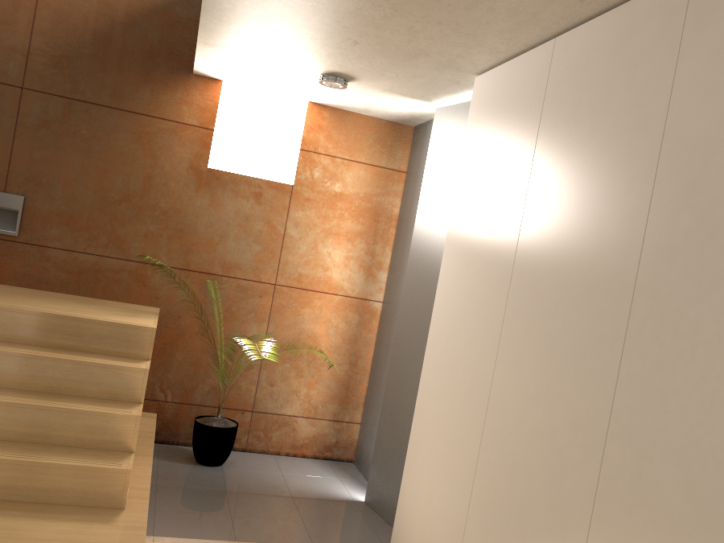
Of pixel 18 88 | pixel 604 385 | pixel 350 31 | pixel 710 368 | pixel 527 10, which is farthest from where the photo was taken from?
pixel 18 88

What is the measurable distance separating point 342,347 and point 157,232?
1.53 metres

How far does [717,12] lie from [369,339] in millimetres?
3630

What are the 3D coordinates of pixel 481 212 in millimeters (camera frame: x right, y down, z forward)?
(552, -271, 3287)

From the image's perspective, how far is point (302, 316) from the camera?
5124 mm

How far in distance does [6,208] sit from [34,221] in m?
0.20

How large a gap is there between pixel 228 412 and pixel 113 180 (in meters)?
1.76

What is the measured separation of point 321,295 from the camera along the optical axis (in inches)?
203

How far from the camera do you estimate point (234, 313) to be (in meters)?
5.00

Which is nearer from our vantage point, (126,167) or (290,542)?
(290,542)

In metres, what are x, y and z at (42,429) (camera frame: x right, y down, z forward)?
(-1.48, 0.73, 3.32)

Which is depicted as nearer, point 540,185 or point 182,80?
point 540,185

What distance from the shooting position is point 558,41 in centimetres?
285

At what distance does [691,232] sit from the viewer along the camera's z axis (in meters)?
1.92

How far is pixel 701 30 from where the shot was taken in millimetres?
2030

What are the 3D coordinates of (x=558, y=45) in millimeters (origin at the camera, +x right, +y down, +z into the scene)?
(785, -901, 2841)

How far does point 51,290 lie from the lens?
469 cm

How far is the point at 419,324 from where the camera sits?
419 centimetres

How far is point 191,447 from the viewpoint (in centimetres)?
496

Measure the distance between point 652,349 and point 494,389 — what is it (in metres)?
0.95

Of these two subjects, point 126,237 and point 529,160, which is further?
point 126,237

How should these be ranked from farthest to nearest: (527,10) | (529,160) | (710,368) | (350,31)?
(350,31) → (529,160) → (527,10) → (710,368)

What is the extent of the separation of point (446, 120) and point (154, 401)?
8.86 feet
